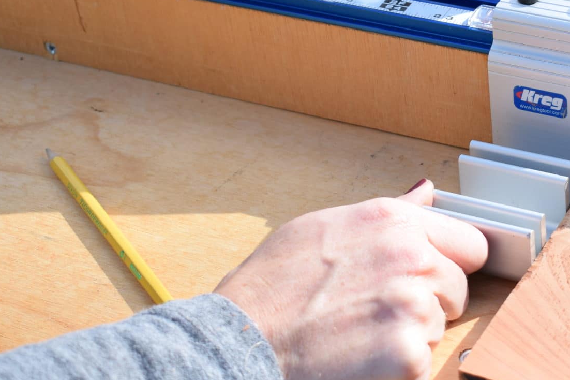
Operator: How far does the yellow pencil lie from the point of view of this shot? (in mm) Reply in plain English.
Robot: I'd estimate 875 millimetres.
